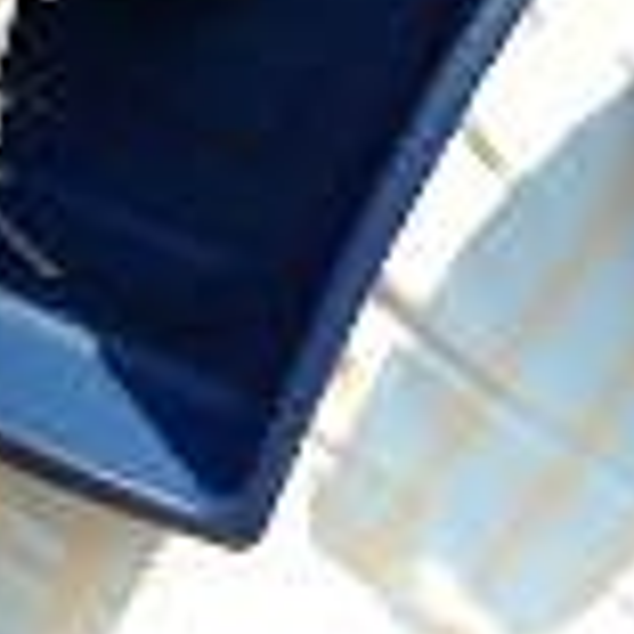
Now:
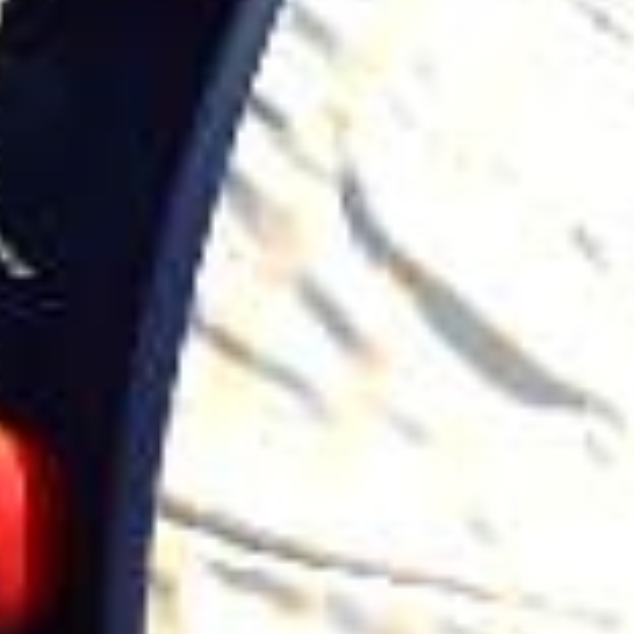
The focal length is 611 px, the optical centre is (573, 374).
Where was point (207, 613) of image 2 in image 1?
[377, 406]
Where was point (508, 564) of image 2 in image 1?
out of view
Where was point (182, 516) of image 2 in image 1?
[390, 300]
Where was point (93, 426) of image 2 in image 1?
[338, 185]
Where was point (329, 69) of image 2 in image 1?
out of view
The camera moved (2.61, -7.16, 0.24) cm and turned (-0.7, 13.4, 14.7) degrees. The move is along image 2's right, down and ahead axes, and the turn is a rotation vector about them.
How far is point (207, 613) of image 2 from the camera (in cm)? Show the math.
Match in image 1: (377, 406)
Lens distortion: too large to triangulate
Estimated depth ≈ 25.9 cm
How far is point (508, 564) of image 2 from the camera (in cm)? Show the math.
Match in image 1: out of view, so can't triangulate
Estimated depth ≈ 36.1 cm
